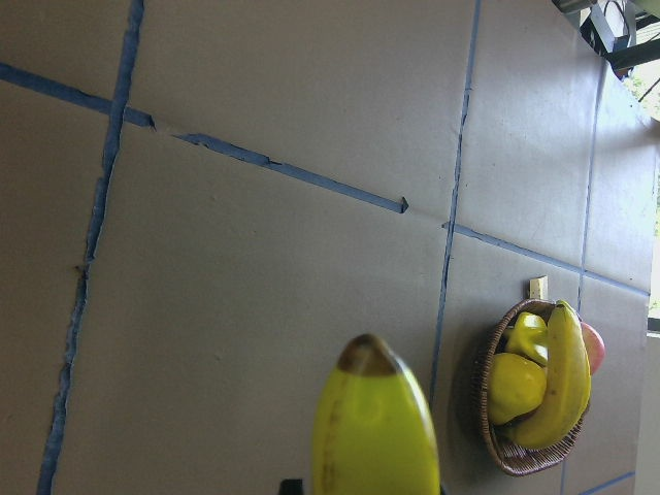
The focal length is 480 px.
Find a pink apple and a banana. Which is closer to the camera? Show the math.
Pink apple: at (594, 344), depth ~ 67.5 cm
Banana: at (374, 448), depth ~ 13.3 cm
Compare the depths: 13.3 < 67.5
Answer: banana
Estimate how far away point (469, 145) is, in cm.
60.7
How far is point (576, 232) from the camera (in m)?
0.829
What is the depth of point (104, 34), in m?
0.320
